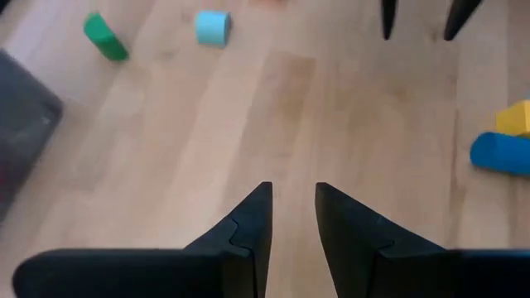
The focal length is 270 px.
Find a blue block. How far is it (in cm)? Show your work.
Pixel: (499, 150)
Edges: (498, 170), (505, 134)
Size in the image = √((505 - 498)² + (170 - 134)²) = 37 px
Physical size ≈ 2.9 cm
Depth = focal length × physical size / size in the image = 270 × 2.9 / 37 = 21.2 cm
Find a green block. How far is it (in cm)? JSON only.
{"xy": [100, 34], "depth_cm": 24.6}
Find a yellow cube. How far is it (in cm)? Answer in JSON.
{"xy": [512, 117], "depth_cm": 23.0}
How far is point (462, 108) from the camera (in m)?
0.253
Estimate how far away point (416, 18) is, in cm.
28.7
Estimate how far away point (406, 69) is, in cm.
26.7
